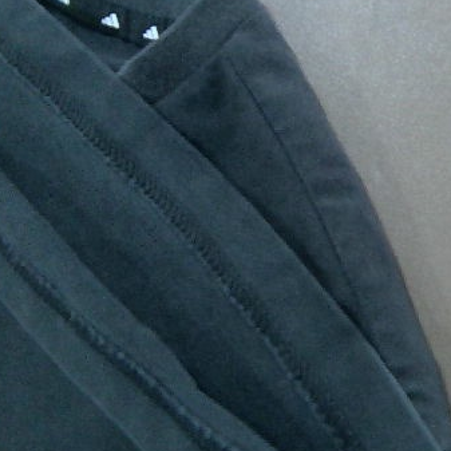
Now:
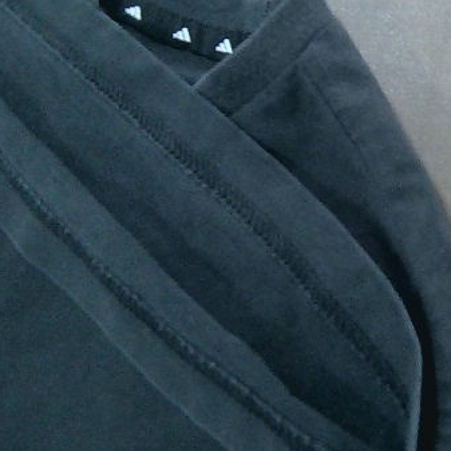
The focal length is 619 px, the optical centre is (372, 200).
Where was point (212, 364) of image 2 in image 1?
[121, 355]
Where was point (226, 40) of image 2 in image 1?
[154, 27]
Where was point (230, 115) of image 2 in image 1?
[154, 104]
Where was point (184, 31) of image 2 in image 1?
[112, 17]
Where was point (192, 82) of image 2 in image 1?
[116, 69]
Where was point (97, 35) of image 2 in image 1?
[24, 19]
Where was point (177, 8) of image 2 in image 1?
out of view
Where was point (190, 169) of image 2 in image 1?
[109, 157]
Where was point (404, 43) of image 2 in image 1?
[332, 34]
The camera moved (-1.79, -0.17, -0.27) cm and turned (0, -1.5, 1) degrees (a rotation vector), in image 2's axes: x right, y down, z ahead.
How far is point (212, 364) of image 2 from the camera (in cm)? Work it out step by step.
Match in image 1: (121, 355)
Lens distortion: small
Corrected for the turn = (121, 355) rotated by (0, 1.5, -1) degrees = (142, 358)
Shift in x = 142 - 212 = -70 px
Pixels from centre = 142 - 372 = -230 px
Depth = (focal length × move right - pixels from centre × move ahead) / shift = (619 × (-1.79) - (-230) × (-0.27)) / (-70) = (-1108.01 - 62.1) / (-70) = -1170.11 / (-70) = 16.7 cm
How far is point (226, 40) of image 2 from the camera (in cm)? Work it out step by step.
Match in image 1: (154, 27)
Lens distortion: small
Corrected for the turn = (154, 27) rotated by (0, 1.5, -1) degrees = (169, 32)
Shift in x = 169 - 226 = -57 px
Pixels from centre = 169 - 372 = -203 px
Depth = (focal length × move right - pixels from centre × move ahead) / shift = (619 × (-1.79) - (-203) × (-0.27)) / (-57) = (-1108.01 - 54.81) / (-57) = -1162.82 / (-57) = 20.4 cm
